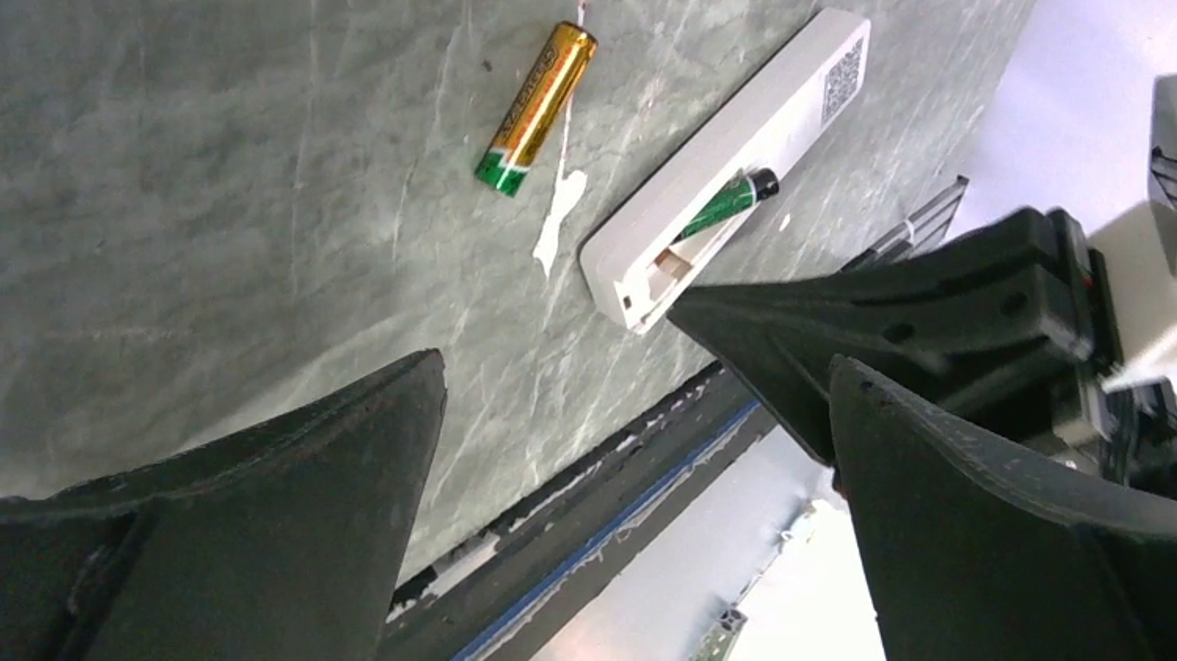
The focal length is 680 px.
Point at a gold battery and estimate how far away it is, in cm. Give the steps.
Position in the image: (568, 50)
Edges: (492, 185), (580, 28)
Size in pixels = √((580 - 492)² + (185 - 28)²) = 180 px
Physical size ≈ 4.1 cm
Depth = focal length × physical size / size in pixels = 680 × 4.1 / 180 = 15.5 cm
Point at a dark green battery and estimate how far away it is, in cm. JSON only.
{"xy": [753, 187], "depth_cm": 23.2}
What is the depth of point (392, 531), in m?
0.120
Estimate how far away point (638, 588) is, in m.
0.439
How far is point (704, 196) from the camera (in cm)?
21.4
